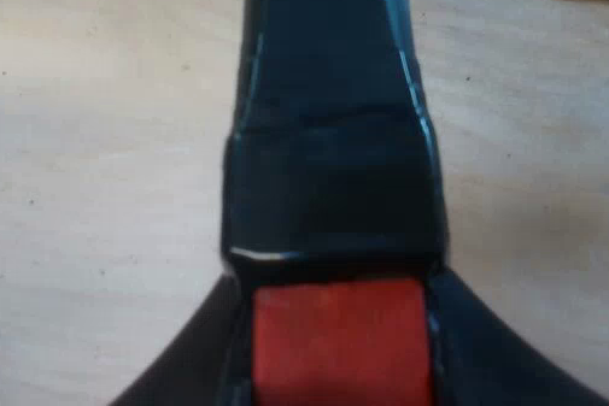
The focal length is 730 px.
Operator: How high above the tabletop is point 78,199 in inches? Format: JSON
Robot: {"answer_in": 0.0}
